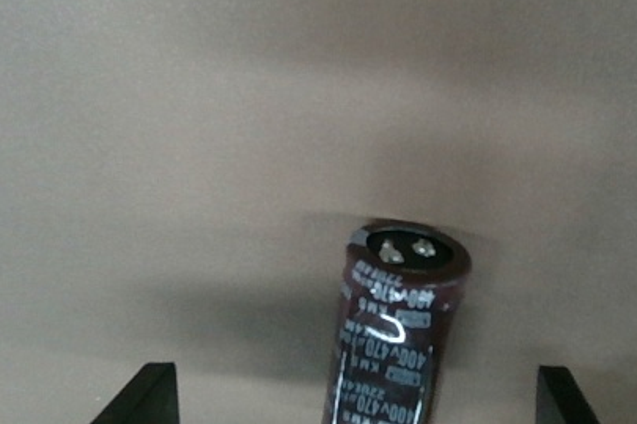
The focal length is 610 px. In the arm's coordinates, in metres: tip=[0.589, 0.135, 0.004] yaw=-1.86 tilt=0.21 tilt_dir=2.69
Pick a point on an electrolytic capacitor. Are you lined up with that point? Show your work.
Electrolytic capacitor: at (393, 374)
Going straight down, the gripper lands at: (356, 398)
Offset right in the image ≈ 0.011 m
Offset up in the image ≈ 0.019 m
Image right, in the arm's axes = (cos(yaw), sin(yaw)) = (cos(-1.86), sin(-1.86)) = (-0.285, -0.958)
Image up, in the arm's axes = (-sin(yaw), cos(yaw)) = (0.958, -0.285)
Move = offset right · image right + offset up · image up = 0.011 · (-0.285, -0.958) + 0.019 · (0.958, -0.285) = (0.015, -0.016) m
Target = tip + move = (0.589, 0.135) + (0.015, -0.016) = (0.604, 0.119) m
Length of the move = √(0.015² + (-0.016)²) = 0.022 m
Lined up (within 0.02 m)? 0.022 ≥ 0.02, so no
